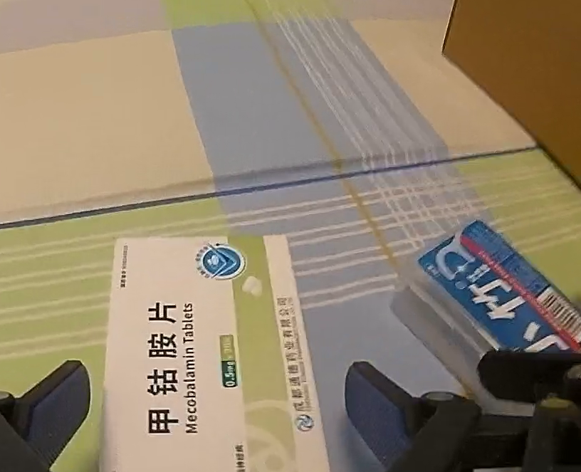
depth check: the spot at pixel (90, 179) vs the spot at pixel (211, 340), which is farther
spot at pixel (90, 179)
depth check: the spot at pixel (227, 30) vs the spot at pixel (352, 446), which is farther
spot at pixel (227, 30)
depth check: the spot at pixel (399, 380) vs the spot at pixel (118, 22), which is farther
spot at pixel (118, 22)
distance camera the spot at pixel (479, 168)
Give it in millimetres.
309
